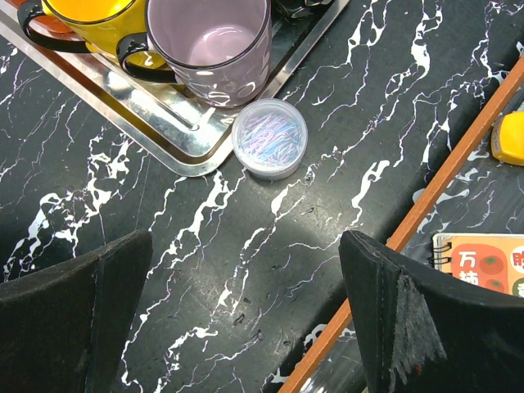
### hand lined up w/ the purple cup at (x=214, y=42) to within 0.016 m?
no

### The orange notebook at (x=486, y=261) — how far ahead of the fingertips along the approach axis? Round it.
0.04 m

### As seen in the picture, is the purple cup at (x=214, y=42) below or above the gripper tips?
above

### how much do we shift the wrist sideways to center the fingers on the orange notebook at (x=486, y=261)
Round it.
right: 0.19 m

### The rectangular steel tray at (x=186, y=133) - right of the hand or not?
no

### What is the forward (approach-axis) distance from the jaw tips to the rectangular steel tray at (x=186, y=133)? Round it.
0.17 m

